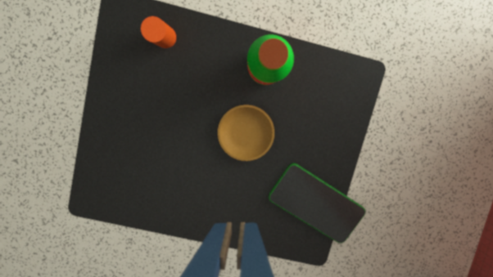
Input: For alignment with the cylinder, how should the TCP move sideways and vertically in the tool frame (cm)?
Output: left: 11.7, then up: 14.4
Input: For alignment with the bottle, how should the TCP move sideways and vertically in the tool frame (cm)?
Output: right: 2.4, then up: 9.9
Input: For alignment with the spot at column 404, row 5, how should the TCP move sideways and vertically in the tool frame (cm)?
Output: right: 23.5, then up: 19.7
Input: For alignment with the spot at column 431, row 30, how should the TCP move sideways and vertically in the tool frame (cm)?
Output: right: 28.0, then up: 16.1
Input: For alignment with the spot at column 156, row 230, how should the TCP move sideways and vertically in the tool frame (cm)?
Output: left: 15.5, then down: 15.9
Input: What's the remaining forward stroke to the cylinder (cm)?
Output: 24.6
